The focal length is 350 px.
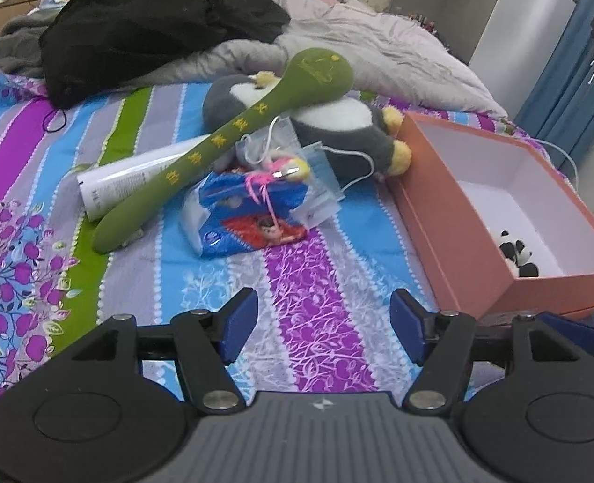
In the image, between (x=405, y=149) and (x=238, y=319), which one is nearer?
(x=238, y=319)

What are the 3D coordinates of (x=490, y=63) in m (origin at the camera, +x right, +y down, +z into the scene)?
(1.196, -1.099, 1.738)

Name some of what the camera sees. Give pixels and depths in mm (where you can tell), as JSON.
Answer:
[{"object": "blue packet", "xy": [245, 219], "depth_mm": 410}, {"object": "grey-and-white plush", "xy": [349, 126], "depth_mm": 471}, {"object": "white tube", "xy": [137, 178], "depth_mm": 383}, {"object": "black garment", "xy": [147, 23], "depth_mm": 489}, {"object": "pink cord toy", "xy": [278, 173]}, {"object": "green plush club", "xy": [241, 130], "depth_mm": 425}]

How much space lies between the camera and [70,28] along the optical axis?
0.47 m

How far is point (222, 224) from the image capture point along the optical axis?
396mm

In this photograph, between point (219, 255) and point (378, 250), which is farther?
point (378, 250)

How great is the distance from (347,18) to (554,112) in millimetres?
1841

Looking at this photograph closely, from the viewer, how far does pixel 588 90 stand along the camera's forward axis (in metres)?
1.52

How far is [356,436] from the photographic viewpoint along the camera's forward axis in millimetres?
53

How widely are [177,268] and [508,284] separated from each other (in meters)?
0.34

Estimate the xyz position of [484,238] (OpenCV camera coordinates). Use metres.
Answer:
(0.196, -0.001, 0.333)

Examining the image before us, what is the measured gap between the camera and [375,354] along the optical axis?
1.117 feet

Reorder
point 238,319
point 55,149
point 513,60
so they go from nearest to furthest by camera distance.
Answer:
point 238,319 < point 55,149 < point 513,60

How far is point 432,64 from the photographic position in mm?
1001

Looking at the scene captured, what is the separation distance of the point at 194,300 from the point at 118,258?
0.10 meters

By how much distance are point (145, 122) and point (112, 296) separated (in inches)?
12.60

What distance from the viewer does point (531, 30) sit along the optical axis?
1558mm

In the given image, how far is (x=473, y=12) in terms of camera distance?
1.58m
